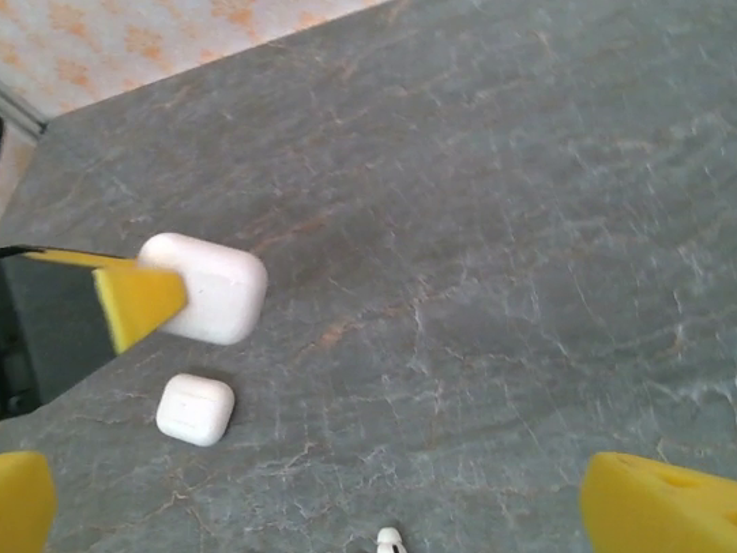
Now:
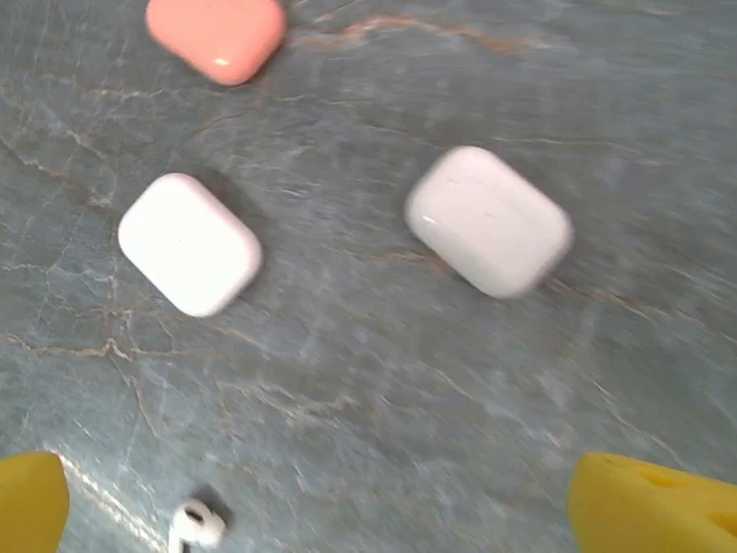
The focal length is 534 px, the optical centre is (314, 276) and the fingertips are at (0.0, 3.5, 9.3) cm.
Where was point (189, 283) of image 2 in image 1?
[198, 427]
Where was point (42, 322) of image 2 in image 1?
[136, 504]
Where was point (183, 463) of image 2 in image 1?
[233, 543]
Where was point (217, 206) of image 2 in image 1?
[199, 378]
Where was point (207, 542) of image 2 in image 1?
out of view
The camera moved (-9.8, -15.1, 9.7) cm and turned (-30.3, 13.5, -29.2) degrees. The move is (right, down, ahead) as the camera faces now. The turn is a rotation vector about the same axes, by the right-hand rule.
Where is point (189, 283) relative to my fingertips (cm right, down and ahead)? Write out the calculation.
Match in image 1: (198, 427)
Lens distortion: small
With the camera's turn undone = (198, 427) rotated by (30.3, -13.5, 29.2) degrees = (63, 28)
Parallax in y = 28 − 283 = -255 px
Pixels from centre = 28 − 276 = -248 px
Depth = (focal length × move down − pixels from centre × move ahead) ÷ parallax = (534 × (-15.1) − (-248) × 9.7) ÷ (-255) = (-8063.4 − (-2405.6)) ÷ (-255) = -5657.8 ÷ (-255) = 22.2 cm
Right of the camera = (x − centre x) × depth ÷ focal length = (189 − 314) × 22.2 ÷ 534 = -5.2 cm
Down from the camera = (y − centre y) × depth ÷ focal length = (283 − 276) × 22.2 ÷ 534 = 0.3 cm
Offset = (right, down, depth) − fingertips = (-5.2, 0.3, 22.2) − (0.0, 3.5, 9.3) = (-5.2, -3.2, 12.9) cm
Would the fingertips close on that exact spot? no
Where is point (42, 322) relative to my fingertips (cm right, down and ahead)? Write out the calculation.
Match in image 1: (136, 504)
Lens distortion: small
With the camera's turn undone = (136, 504) rotated by (30.3, -13.5, 29.2) degrees = (-34, 69)
Parallax in y = 69 − 322 = -253 px
Pixels from centre = 69 − 276 = -207 px
Depth = (focal length × move down − pixels from centre × move ahead) ÷ parallax = (534 × (-15.1) − (-207) × 9.7) ÷ (-253) = (-8063.4 − (-2007.9)) ÷ (-253) = -6055.5 ÷ (-253) = 23.9 cm
Right of the camera = (x − centre x) × depth ÷ focal length = (42 − 314) × 23.9 ÷ 534 = -12.2 cm
Down from the camera = (y − centre y) × depth ÷ focal length = (322 − 276) × 23.9 ÷ 534 = 2.1 cm
Offset = (right, down, depth) − fingertips = (-12.2, 2.1, 23.9) − (0.0, 3.5, 9.3) = (-12.2, -1.4, 14.6) cm
Would the fingertips close on that exact spot? no
